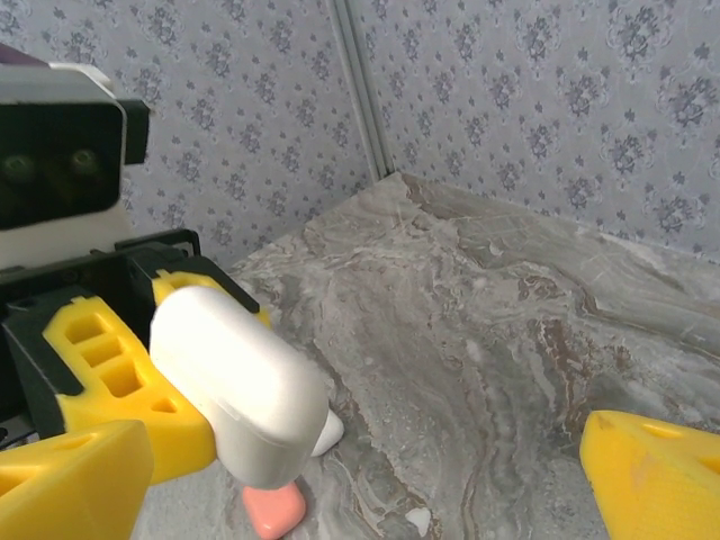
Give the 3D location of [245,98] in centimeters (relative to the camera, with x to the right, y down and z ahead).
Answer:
(-19.3, -28.8, 73.2)

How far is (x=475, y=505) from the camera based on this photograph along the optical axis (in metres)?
0.34

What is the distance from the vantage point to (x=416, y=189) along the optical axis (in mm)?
797

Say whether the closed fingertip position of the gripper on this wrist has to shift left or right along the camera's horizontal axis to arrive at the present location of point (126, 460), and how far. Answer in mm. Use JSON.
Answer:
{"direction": "left", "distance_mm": 47}

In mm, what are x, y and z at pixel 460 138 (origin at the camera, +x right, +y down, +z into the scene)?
(162, -215, 717)

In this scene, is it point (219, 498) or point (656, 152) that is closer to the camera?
point (219, 498)

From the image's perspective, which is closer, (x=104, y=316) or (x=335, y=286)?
(x=104, y=316)

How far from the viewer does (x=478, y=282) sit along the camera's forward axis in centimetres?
54.8

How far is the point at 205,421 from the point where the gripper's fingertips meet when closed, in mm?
49

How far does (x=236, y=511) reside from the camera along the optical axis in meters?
0.39

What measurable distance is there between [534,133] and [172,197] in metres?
0.56

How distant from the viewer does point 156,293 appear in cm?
15.4

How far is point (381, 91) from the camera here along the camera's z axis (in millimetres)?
821

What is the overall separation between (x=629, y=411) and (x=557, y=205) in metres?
0.34

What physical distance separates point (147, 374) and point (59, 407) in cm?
2.2

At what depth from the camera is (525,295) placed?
1.668ft

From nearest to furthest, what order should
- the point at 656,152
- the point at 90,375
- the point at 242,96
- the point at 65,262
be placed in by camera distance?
the point at 90,375 < the point at 65,262 < the point at 656,152 < the point at 242,96

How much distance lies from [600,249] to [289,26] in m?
0.60

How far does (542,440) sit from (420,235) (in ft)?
1.20

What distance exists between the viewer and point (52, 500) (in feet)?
0.22

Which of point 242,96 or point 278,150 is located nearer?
point 242,96

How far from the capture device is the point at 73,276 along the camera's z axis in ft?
0.51

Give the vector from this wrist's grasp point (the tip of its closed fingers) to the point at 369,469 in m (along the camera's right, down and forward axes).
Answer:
(0.006, 0.141, 0.293)

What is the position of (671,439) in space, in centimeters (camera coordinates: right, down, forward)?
(5.4, 2.9, 7.6)

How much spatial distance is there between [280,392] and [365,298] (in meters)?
0.47

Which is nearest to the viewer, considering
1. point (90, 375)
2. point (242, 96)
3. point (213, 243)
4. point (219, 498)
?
point (90, 375)

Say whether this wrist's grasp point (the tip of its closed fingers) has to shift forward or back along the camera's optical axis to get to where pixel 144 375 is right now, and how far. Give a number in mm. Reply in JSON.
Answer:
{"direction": "forward", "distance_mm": 30}
